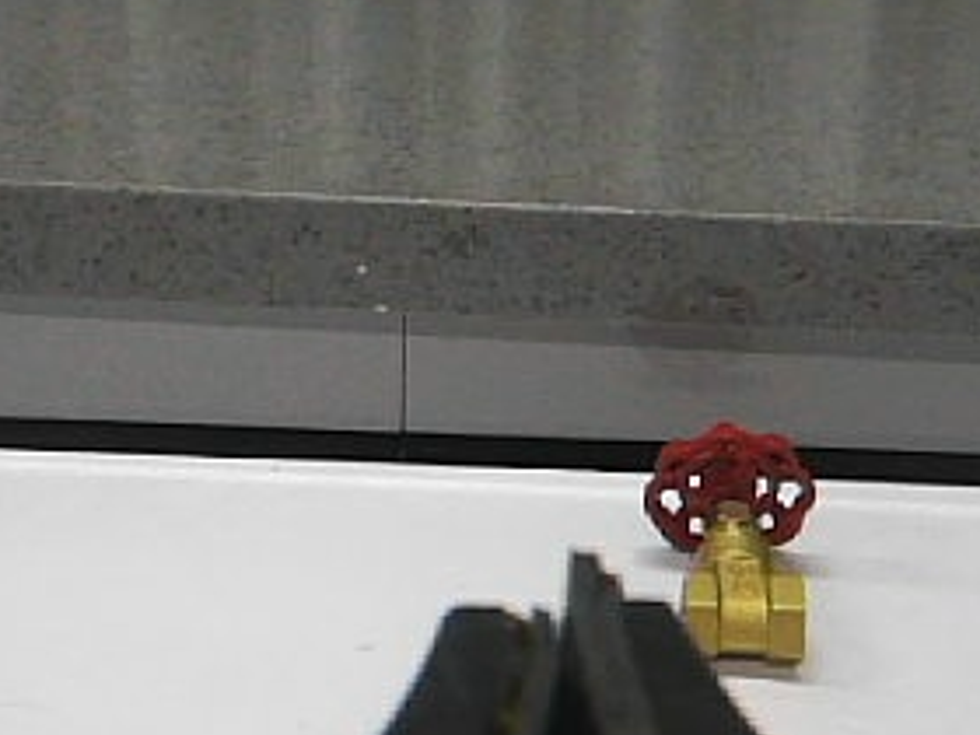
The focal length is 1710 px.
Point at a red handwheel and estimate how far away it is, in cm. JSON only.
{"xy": [733, 477], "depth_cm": 52.8}
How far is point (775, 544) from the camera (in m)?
0.539
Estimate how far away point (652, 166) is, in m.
0.606
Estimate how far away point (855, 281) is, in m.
0.565
